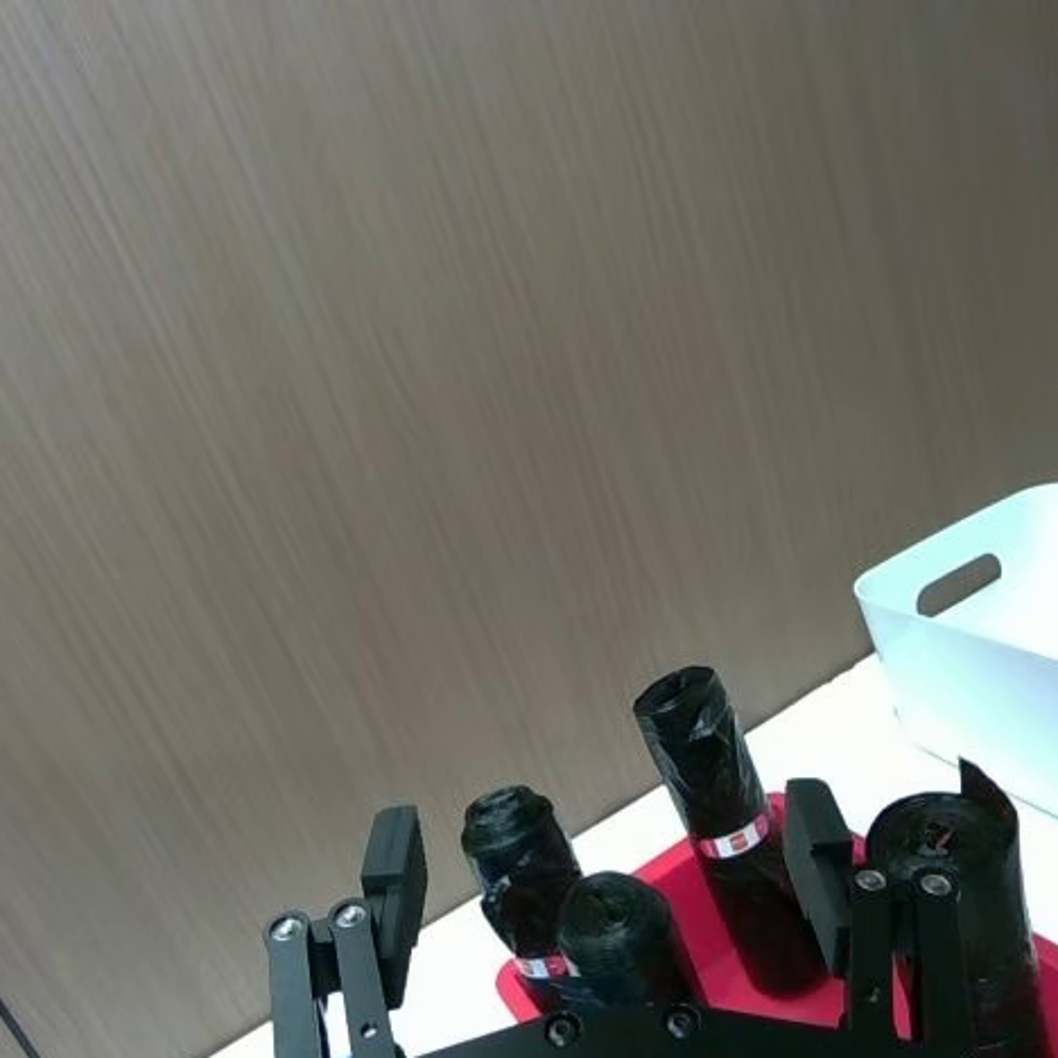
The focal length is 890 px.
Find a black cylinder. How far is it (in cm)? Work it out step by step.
Location: (686, 713)
Edges: (668, 674), (795, 991)
Span in the image = √((795 − 668)² + (991 − 674)²) = 341 px
True span ≈ 16.2 cm
Distance = focal length × true span ÷ span in the image = 890 × 16.2 ÷ 341 = 42.3 cm
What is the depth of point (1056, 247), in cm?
74.0
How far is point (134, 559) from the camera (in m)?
0.471
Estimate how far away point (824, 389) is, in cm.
65.5
